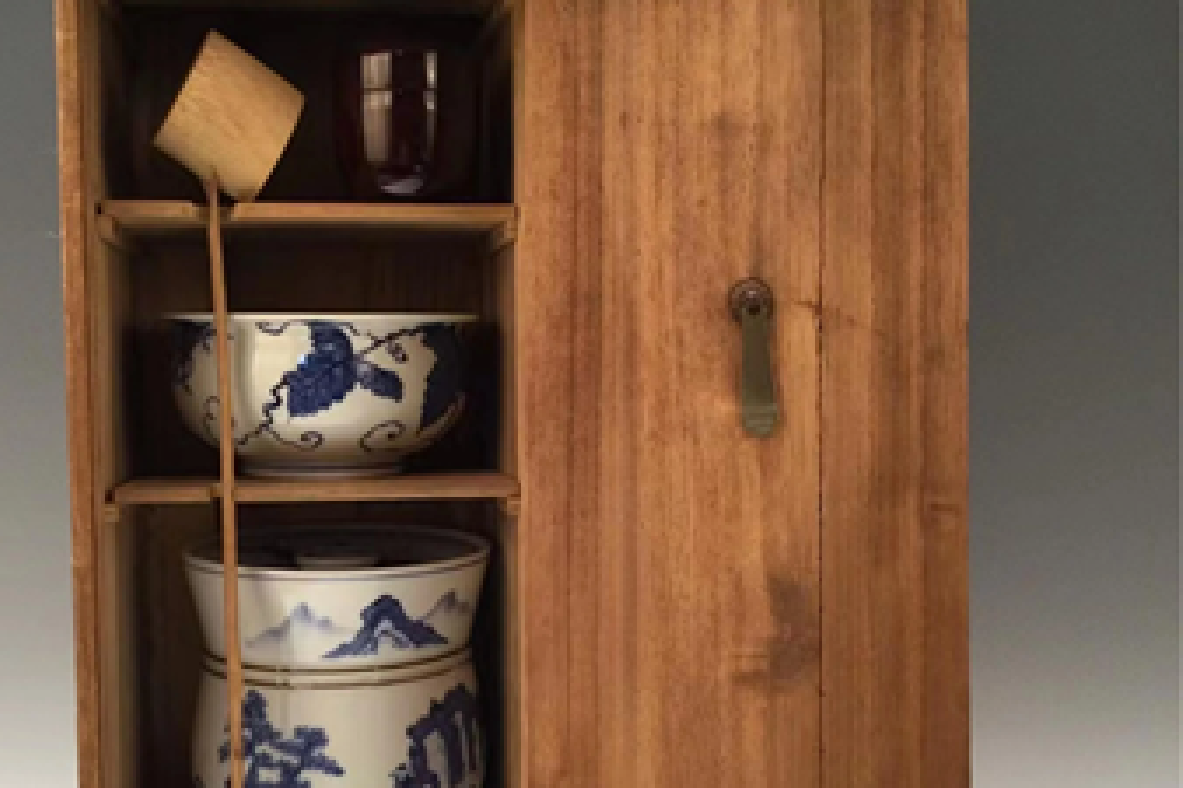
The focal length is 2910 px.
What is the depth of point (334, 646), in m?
1.25
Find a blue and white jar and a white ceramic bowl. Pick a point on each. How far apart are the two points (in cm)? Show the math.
Blue and white jar: pixel (344, 593), depth ≈ 124.6 cm
White ceramic bowl: pixel (323, 386), depth ≈ 122.7 cm
Offset across the image ≈ 8.8 cm
Depth offset = 124.6 − 122.7 = 1.9 cm
Distance = √(offset across the image² + depth offset²) = √(8.8² + 1.9²) = 9.0 cm
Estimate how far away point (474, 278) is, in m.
1.39
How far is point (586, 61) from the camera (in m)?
1.16
